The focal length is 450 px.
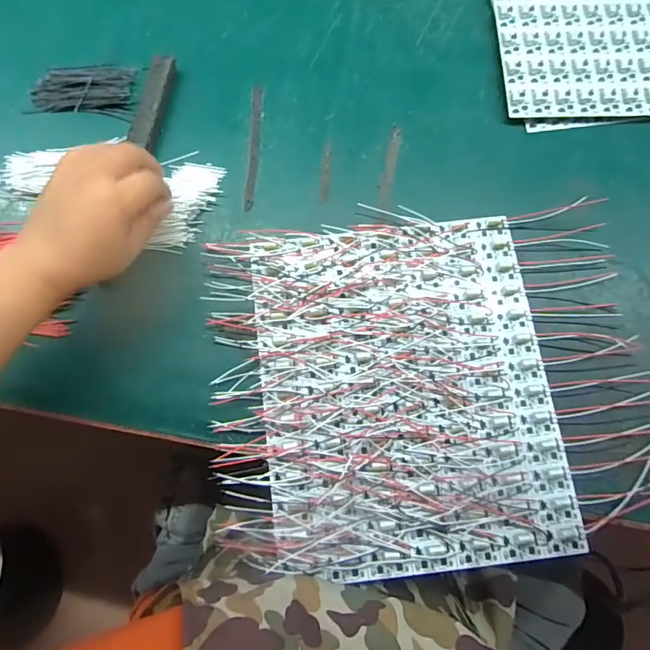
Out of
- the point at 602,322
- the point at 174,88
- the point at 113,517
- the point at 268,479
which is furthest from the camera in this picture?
the point at 113,517

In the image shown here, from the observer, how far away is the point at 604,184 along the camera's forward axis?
1.446ft

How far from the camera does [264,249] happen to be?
41.0 cm

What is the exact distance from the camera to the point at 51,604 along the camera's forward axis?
101.8 centimetres

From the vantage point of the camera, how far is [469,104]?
1.494ft

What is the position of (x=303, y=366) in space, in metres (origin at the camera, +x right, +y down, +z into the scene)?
(-0.019, 0.036, 0.385)

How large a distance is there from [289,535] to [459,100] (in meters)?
0.443

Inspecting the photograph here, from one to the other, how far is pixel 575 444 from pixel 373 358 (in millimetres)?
183

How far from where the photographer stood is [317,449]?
0.373 meters

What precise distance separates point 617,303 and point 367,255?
0.228 metres

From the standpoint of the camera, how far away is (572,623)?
513 mm

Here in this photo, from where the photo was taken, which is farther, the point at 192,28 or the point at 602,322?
the point at 192,28

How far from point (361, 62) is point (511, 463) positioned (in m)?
0.420

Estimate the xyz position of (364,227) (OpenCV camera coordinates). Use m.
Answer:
(0.036, -0.090, 0.409)

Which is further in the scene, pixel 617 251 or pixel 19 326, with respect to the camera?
pixel 617 251

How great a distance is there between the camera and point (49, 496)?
41.89 inches

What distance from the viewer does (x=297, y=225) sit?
422 millimetres

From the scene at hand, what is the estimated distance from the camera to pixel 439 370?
0.387 m

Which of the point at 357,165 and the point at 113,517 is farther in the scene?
the point at 113,517

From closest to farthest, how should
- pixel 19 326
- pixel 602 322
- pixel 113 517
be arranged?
pixel 19 326, pixel 602 322, pixel 113 517

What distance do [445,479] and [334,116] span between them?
358mm

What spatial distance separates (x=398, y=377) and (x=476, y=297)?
10.4 cm

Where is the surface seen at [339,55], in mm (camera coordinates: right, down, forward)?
(15, -288, 470)
